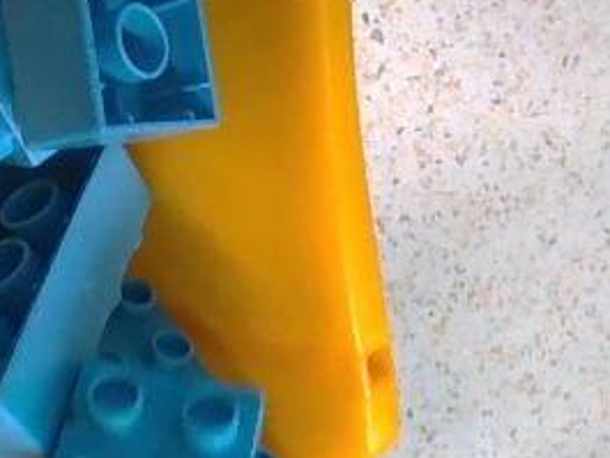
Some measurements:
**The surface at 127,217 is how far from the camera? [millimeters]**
Around 177 mm.

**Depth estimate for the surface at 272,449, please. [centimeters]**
19 cm or so.

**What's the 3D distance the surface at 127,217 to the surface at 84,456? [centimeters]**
Close to 5 cm.

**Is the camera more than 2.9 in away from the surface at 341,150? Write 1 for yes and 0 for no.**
1

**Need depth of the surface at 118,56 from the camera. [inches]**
Approximately 6 in.

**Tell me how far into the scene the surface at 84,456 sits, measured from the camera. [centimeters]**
The surface at 84,456 sits about 14 cm away.

